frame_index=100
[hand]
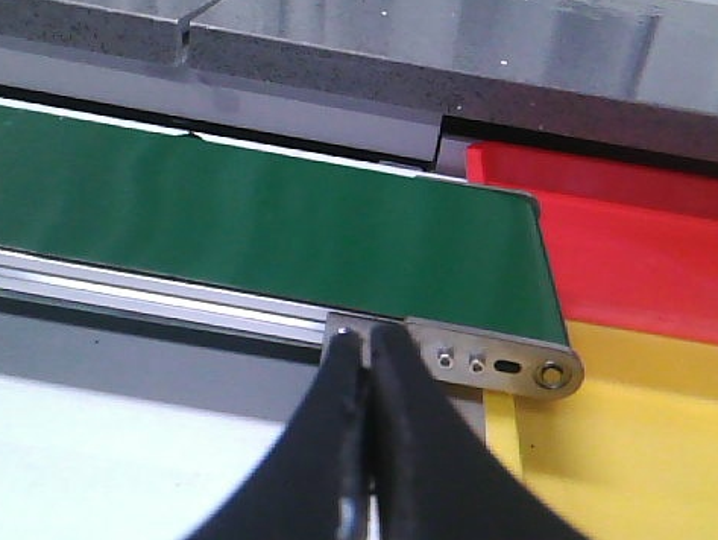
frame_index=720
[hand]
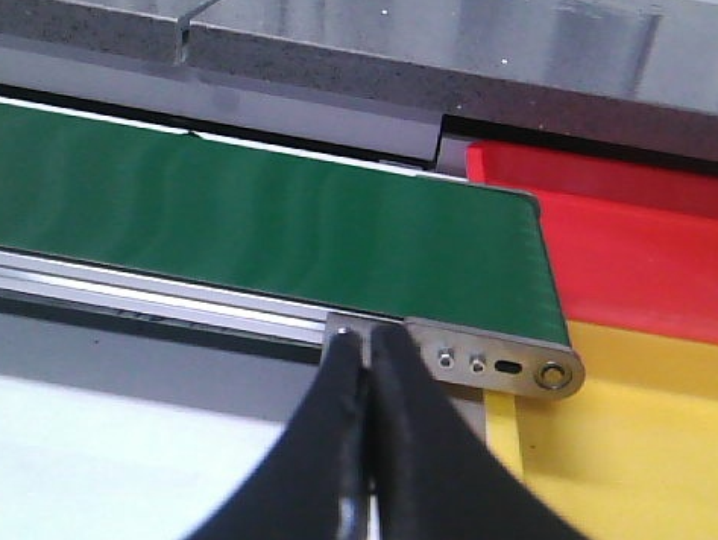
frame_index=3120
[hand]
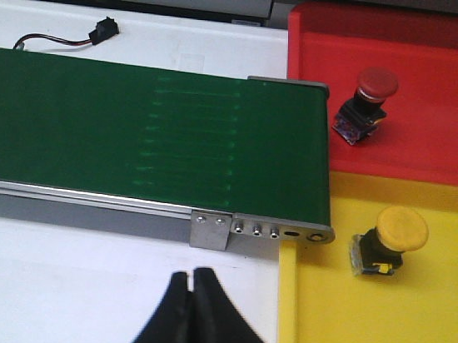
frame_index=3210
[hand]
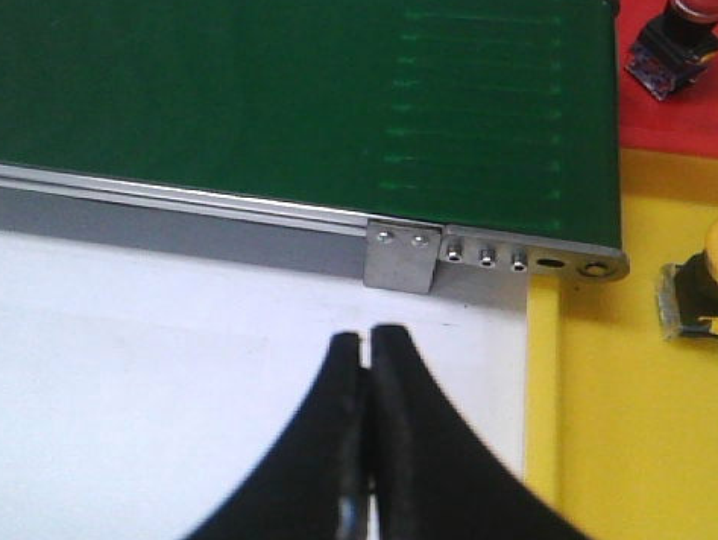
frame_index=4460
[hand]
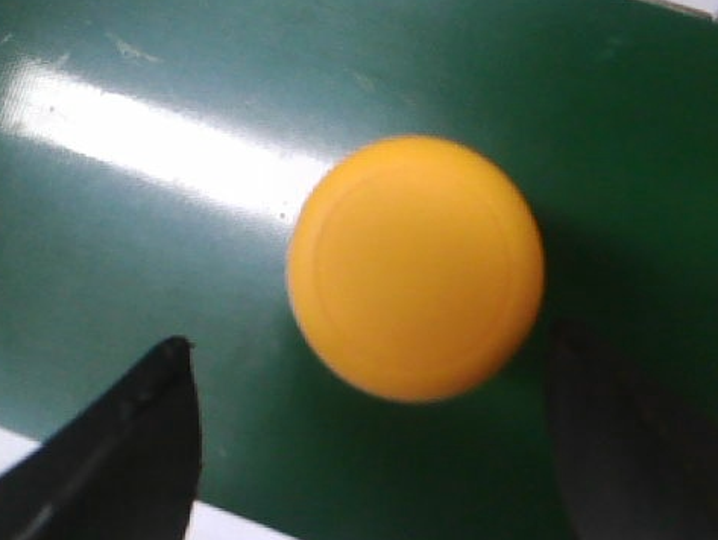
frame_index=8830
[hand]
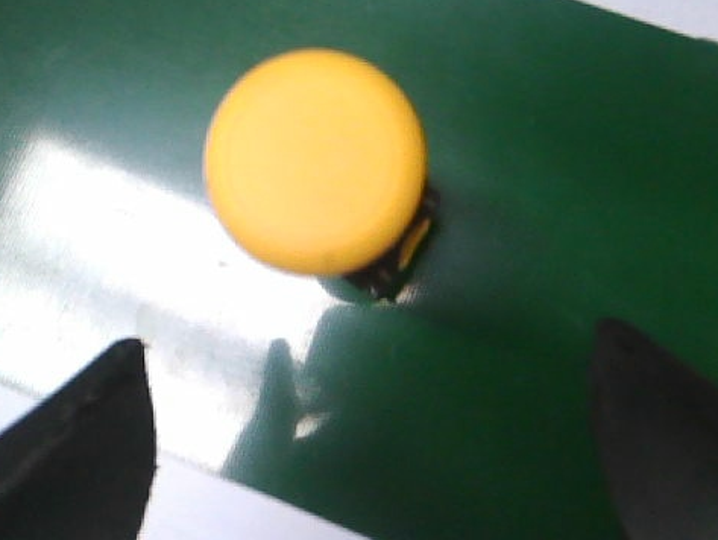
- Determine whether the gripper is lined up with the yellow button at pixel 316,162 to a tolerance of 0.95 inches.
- No.
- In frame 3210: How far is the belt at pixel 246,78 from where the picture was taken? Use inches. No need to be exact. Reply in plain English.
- The picture puts the belt at pixel 246,78 at a depth of 14 inches.
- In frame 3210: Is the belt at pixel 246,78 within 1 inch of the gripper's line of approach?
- No.
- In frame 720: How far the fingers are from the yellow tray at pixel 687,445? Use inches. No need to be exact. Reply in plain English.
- The distance separating the yellow tray at pixel 687,445 from the fingertips is 13 inches.
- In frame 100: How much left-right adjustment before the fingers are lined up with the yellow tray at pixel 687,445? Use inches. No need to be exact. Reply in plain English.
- To be in line with the yellow tray at pixel 687,445, the fingertips should slide 6 inches to the right.
